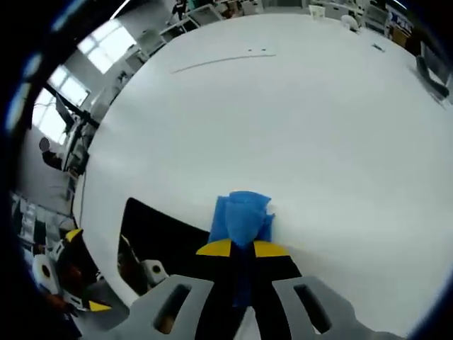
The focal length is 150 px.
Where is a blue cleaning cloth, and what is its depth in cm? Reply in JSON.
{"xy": [241, 219], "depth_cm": 10.6}
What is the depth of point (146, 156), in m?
0.233
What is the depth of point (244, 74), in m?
0.234
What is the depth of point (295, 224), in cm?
13.4
